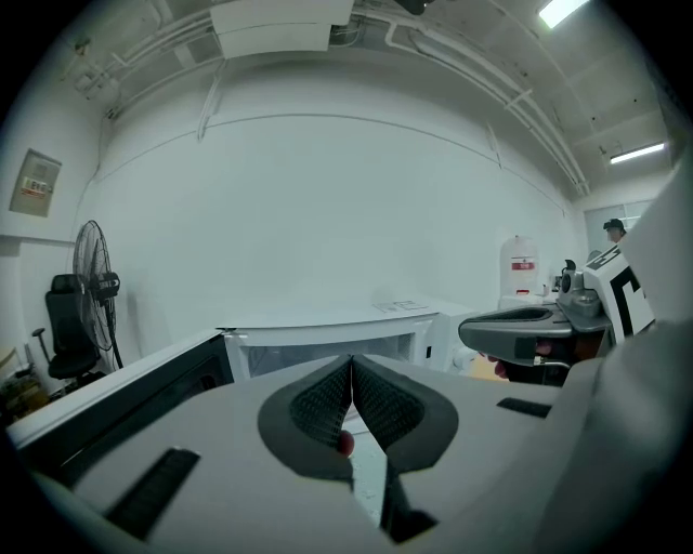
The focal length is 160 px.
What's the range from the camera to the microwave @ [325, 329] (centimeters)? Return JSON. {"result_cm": 21.6}
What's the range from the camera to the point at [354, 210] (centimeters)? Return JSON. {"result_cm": 86.5}
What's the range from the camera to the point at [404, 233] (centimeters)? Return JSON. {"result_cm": 91.8}
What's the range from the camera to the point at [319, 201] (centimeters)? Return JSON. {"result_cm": 83.2}
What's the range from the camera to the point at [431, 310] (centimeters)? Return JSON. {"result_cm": 25.9}
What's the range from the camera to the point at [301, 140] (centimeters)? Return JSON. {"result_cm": 80.2}
